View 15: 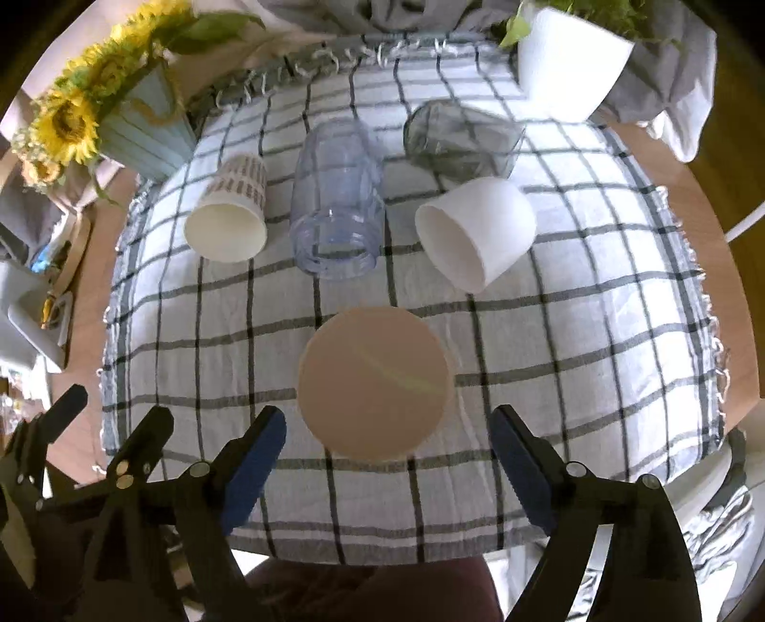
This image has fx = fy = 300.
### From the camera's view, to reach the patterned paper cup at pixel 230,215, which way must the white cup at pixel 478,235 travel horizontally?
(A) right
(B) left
B

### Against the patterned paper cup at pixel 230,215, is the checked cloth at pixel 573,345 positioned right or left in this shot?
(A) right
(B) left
A

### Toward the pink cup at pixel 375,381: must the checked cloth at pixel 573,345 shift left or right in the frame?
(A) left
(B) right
A

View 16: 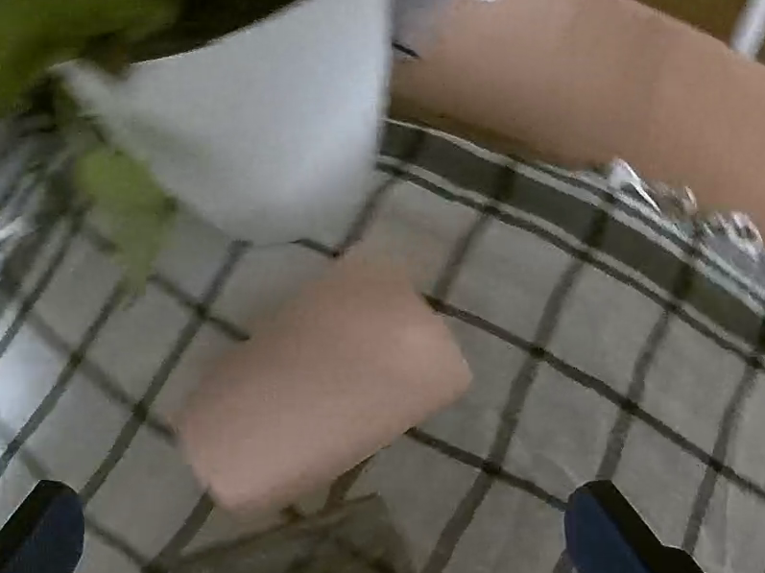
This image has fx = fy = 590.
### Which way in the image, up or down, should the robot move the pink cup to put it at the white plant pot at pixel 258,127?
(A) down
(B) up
B

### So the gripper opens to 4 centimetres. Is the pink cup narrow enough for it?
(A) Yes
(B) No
B

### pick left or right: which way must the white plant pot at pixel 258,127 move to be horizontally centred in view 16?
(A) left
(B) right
B

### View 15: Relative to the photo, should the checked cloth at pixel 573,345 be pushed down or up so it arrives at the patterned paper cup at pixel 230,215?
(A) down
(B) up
B

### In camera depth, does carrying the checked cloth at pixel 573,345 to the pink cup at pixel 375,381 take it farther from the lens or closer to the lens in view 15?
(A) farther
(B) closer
B

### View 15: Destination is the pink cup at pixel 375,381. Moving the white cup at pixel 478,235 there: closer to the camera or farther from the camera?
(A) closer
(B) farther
A

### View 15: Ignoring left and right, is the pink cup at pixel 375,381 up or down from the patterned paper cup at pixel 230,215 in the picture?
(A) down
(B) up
A

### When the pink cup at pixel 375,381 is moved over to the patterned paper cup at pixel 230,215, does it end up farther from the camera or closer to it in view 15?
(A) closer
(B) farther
B

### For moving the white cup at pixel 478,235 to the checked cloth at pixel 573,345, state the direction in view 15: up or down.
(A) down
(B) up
A

